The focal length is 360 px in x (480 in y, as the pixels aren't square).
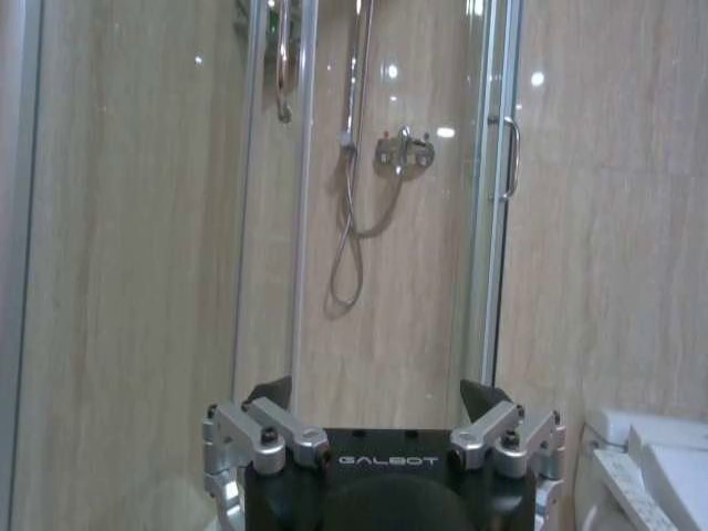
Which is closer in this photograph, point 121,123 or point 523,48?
point 121,123

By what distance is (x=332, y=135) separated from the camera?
1.36 m

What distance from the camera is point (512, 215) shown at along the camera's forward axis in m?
1.26

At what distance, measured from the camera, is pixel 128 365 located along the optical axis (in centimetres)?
63.5

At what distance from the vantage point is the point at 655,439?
0.96 metres

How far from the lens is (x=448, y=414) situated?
4.106 ft

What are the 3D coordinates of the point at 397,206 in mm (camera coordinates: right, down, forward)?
(140, -157, 1322)

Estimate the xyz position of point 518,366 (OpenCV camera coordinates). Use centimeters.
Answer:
(55.5, 27.1, 125.7)

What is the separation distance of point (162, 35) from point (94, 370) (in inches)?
18.40

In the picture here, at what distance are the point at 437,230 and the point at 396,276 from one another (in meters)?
0.19

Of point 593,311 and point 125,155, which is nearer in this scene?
point 125,155

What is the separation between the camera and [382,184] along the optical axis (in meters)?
1.33

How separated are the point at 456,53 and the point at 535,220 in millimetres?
538

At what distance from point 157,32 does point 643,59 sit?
58.11 inches

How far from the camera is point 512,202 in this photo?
1243mm

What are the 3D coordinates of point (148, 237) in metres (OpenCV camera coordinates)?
(-0.358, -0.033, 0.613)

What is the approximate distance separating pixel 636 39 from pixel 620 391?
0.90 metres

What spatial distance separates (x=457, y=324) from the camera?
1.27m

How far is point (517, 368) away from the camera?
1.26 metres

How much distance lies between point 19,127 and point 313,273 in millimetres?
879

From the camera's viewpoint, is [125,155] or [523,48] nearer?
[125,155]
